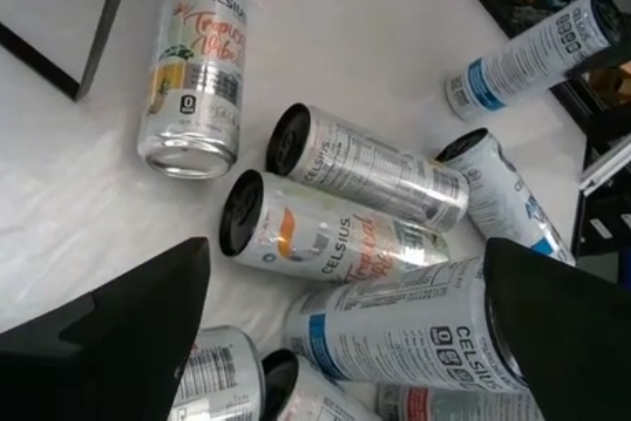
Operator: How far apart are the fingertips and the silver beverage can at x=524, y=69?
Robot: 37.2 centimetres
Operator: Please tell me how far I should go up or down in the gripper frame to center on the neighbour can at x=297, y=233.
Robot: down 6.4 centimetres
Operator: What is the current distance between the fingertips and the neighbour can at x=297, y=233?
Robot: 15.3 centimetres
